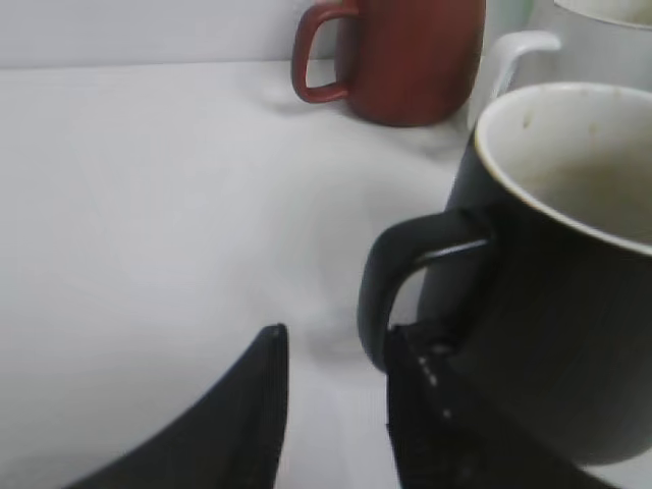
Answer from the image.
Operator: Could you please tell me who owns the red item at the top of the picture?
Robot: I'm sorry, but the photo can't show who owns it.
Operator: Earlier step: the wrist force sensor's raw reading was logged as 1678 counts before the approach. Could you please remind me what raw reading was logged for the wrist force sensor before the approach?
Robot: 1678 counts
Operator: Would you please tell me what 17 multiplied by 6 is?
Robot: 17 multiplied by 6 is 102.
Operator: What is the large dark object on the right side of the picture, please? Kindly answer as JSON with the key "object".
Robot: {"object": "mug"}
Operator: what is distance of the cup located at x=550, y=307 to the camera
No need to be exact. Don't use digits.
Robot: twelve centimetres
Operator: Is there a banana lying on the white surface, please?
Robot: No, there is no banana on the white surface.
